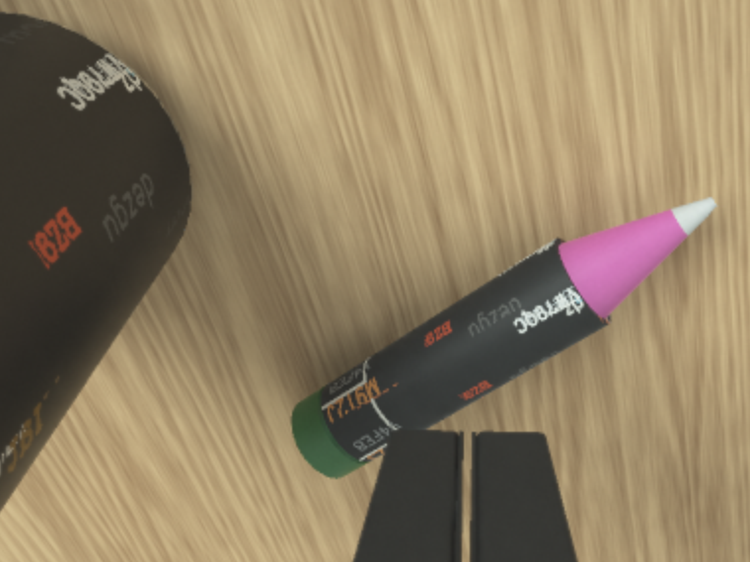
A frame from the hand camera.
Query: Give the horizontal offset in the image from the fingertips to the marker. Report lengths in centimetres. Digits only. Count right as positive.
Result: 0.3
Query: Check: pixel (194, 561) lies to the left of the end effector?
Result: Yes
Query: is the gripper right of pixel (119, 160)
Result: Yes
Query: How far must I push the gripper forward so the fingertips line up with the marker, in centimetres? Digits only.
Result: 4.2
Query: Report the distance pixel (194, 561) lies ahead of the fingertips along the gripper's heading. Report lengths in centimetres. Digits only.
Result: 6.7
